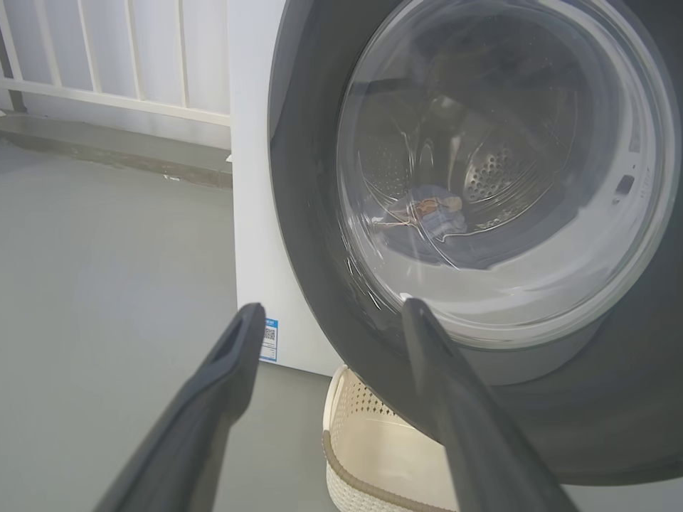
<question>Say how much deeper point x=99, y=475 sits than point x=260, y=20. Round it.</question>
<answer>Roughly 10 centimetres.</answer>
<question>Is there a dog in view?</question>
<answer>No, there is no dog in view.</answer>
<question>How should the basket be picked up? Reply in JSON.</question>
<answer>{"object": "basket", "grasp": "by the rim or handle", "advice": "lift slowly and keep it level"}</answer>
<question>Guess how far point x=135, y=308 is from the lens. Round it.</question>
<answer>Roughly 74 centimetres.</answer>
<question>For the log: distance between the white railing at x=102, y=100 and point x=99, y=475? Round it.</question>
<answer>Roughly 132 centimetres.</answer>
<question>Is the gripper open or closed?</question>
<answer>The gripper is open.</answer>
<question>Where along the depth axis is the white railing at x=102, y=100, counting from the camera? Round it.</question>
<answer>Roughly 127 centimetres.</answer>
